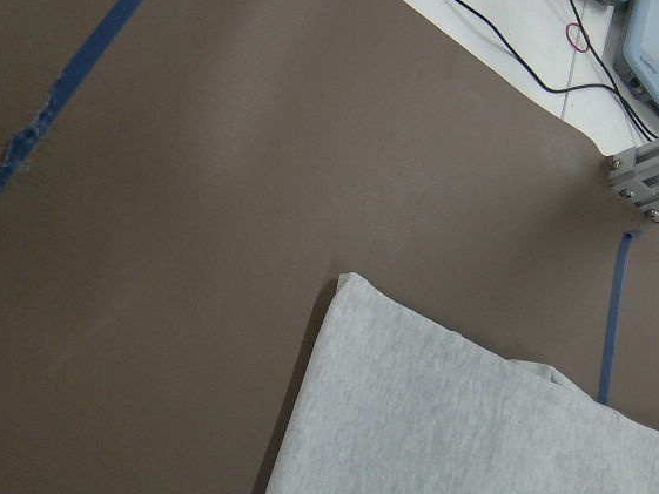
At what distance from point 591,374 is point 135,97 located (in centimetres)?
35.3

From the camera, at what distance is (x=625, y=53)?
2.256 feet

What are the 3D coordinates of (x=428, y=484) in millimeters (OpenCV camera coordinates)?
(55, 132, 306)

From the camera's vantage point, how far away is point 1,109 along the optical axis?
10.03 inches

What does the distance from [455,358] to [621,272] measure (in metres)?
0.195

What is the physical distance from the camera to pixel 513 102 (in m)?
0.432

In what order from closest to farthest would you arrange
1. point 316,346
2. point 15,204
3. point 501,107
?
point 15,204 → point 316,346 → point 501,107

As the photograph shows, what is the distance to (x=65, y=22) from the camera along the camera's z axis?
280mm

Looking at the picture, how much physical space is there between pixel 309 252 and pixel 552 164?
23.3cm

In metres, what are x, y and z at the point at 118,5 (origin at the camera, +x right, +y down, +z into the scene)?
(-0.115, -0.132, 0.296)

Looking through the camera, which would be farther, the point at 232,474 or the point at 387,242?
the point at 387,242

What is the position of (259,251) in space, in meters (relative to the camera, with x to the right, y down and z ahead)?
(-0.038, 0.003, 0.298)

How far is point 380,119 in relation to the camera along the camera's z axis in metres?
0.363

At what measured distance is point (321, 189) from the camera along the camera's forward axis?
12.88 inches

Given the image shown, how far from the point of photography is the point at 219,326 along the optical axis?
0.909 ft

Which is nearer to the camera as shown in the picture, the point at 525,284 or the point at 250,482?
the point at 250,482

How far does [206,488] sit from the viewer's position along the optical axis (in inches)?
10.01

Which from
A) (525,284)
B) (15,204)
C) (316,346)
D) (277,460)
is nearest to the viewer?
(15,204)

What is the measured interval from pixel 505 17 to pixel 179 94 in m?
0.475

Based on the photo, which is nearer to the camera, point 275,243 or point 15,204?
point 15,204

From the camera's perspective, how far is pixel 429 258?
353mm

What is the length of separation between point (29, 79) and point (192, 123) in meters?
0.080

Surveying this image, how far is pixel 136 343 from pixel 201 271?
0.047 m
